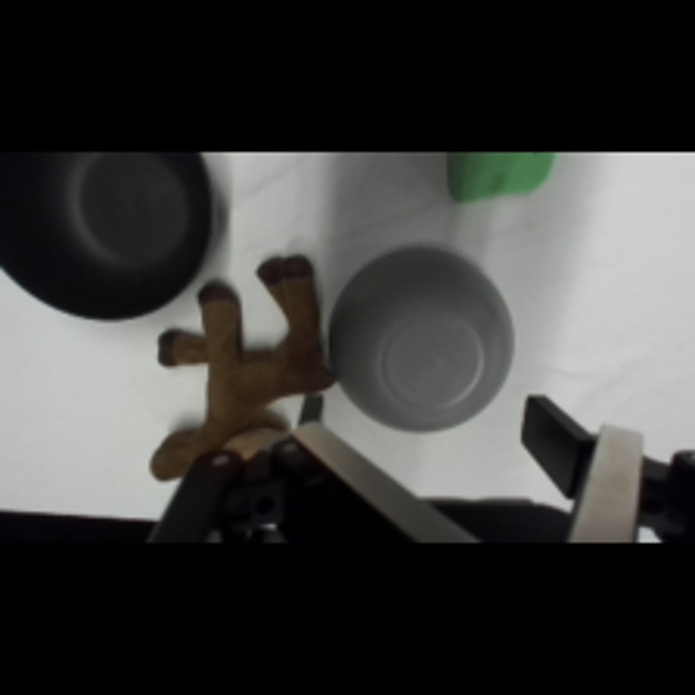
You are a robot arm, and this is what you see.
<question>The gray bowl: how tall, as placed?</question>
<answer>Roughly 6.2 cm</answer>
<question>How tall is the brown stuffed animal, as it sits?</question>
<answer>Roughly 5.2 cm</answer>
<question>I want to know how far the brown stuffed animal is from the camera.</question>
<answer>Roughly 32.4 cm</answer>
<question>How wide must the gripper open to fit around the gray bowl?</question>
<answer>Roughly 16.1 cm</answer>
